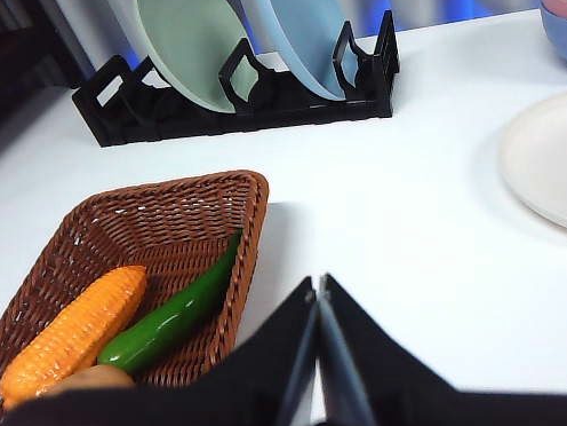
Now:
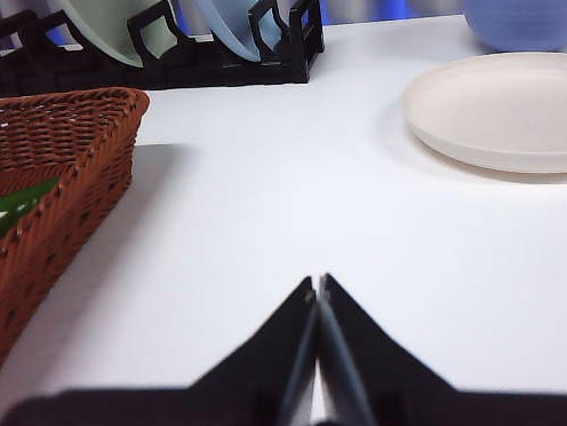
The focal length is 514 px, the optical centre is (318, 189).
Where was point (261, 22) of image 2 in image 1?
[341, 59]
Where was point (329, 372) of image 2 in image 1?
on the gripper
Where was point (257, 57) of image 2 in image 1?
[342, 98]
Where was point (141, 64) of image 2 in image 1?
[233, 110]
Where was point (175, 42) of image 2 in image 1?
[257, 78]
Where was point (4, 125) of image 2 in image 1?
[141, 208]
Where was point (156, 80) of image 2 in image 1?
[247, 123]
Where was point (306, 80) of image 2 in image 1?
[391, 114]
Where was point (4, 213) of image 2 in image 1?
[179, 313]
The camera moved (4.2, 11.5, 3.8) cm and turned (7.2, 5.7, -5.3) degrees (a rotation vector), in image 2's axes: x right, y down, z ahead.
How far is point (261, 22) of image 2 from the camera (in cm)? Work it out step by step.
Match in image 1: (341, 59)
Lens distortion: small
Without the rotation = (341, 59) rotated by (-7.2, -5.7, 5.3) degrees = (299, 126)
Shift in y = 126 - 22 = 104 px
Pixels from centre = 126 - 189 = -63 px
Depth = (focal length * move down - pixels from centre * move ahead) / shift = (514 * 11.5 - (-63) * 3.8) / 104 = (5911 - (-239.4)) / 104 = 6150.4 / 104 = 59.1 cm
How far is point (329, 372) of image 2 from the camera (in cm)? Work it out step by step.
Match in image 1: it moves with the camera, so can't triangulate
Depth by eye ~ 10.7 cm
